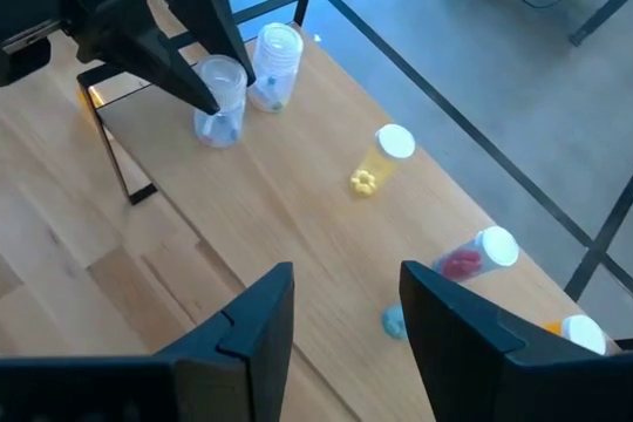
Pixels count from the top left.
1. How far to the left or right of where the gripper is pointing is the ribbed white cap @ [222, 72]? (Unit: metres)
0.071 metres to the left
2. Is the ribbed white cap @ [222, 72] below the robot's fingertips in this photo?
no
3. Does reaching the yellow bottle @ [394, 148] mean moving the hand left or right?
right
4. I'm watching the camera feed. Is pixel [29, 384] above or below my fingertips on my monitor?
below
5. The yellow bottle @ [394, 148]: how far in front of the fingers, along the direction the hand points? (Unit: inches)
about 6.1 inches
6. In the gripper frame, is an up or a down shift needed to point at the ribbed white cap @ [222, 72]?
up
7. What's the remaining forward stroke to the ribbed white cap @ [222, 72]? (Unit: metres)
about 0.158 metres
